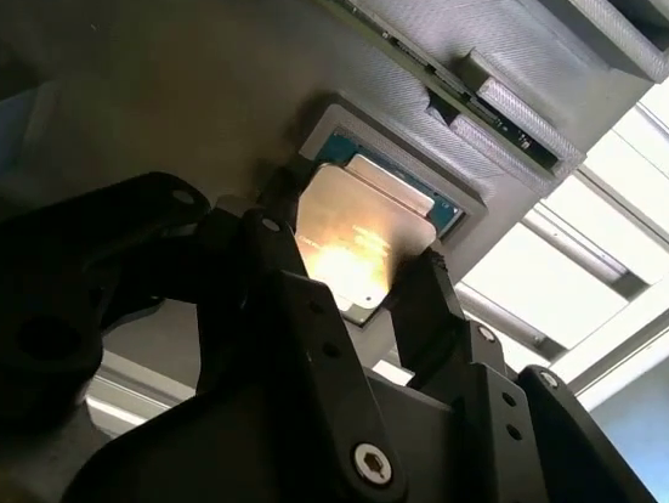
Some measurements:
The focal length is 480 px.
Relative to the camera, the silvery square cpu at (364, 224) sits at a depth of 14 centimetres.
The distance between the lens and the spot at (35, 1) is 13 centimetres.
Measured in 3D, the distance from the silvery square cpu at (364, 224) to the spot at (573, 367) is 13 centimetres.
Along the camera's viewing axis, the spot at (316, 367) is 7 centimetres out.
